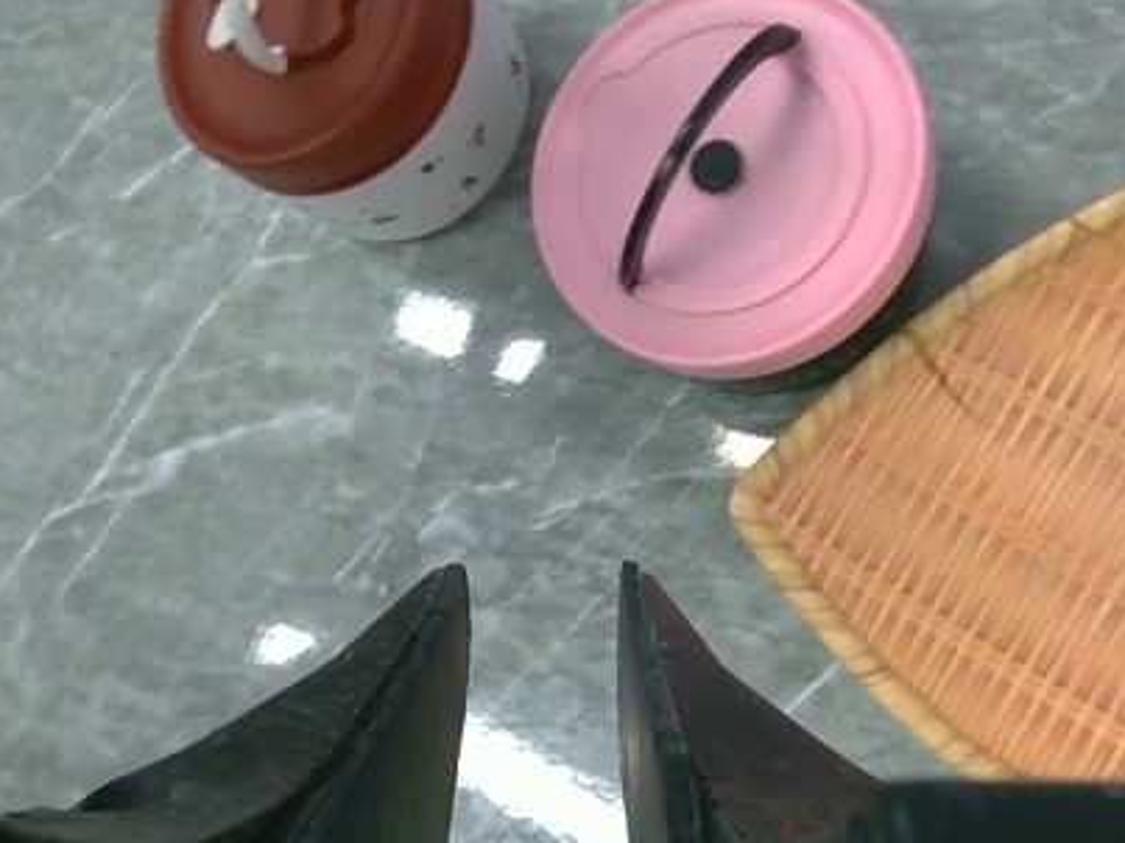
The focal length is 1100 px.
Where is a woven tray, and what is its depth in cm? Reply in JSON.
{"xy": [1109, 520], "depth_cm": 34.4}
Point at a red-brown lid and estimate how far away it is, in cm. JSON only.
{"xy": [372, 15], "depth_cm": 36.1}
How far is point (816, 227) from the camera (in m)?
0.317
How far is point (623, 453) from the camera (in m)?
0.408
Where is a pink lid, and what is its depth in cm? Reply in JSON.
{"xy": [788, 227], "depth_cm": 32.1}
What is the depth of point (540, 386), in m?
0.423
